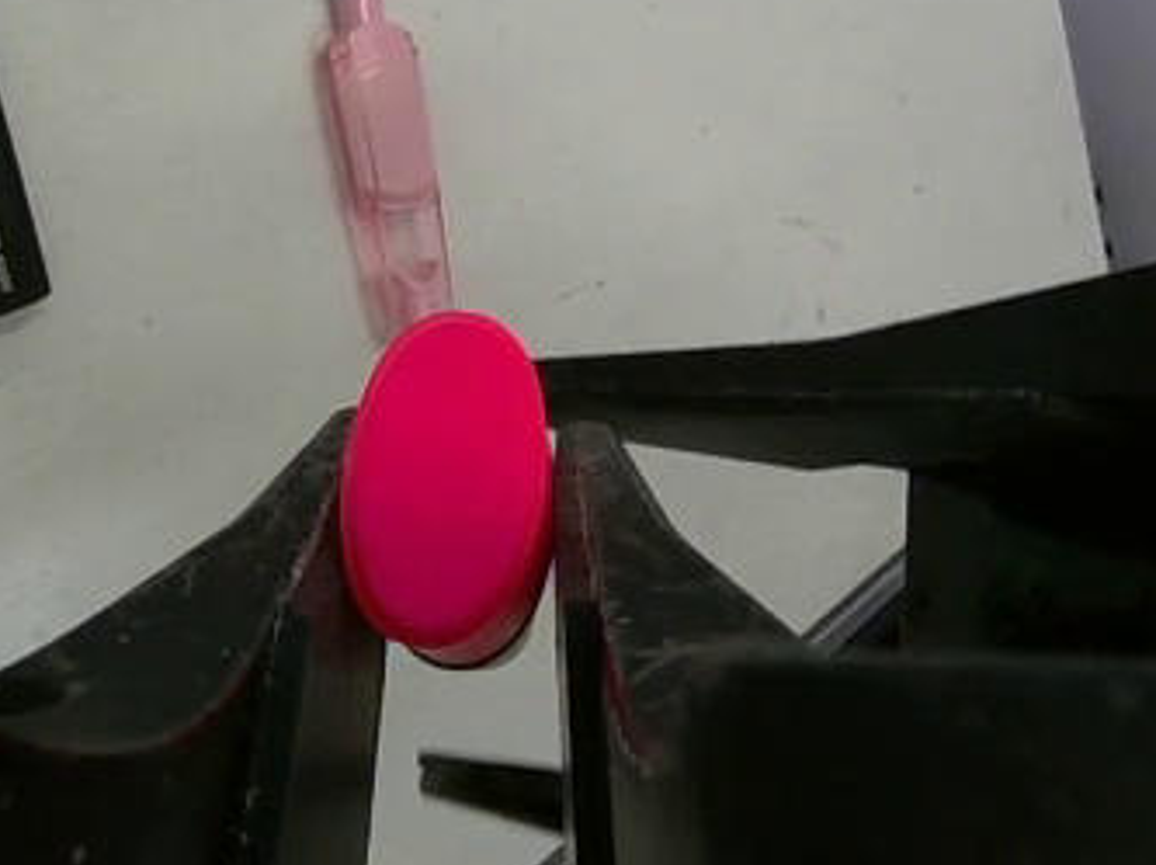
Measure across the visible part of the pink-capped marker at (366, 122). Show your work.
Physical size ~ 2.6 cm
Endpoints: (330, 129), (425, 111)
Size in the image = sqrt((425 - 330)**2 + (129 - 111)**2) = 97 px
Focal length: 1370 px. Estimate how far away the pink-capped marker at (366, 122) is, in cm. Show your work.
Distance from the camera = focal length * physical size / size in the image = 1370 * 2.6 / 97 = 36.7 cm
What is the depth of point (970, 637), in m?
0.196
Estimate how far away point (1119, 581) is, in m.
0.177
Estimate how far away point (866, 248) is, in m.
0.526
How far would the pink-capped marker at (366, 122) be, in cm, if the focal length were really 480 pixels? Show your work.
Distance from the camera = focal length * physical size / size in the image = 480 * 2.6 / 97 = 12.9 cm
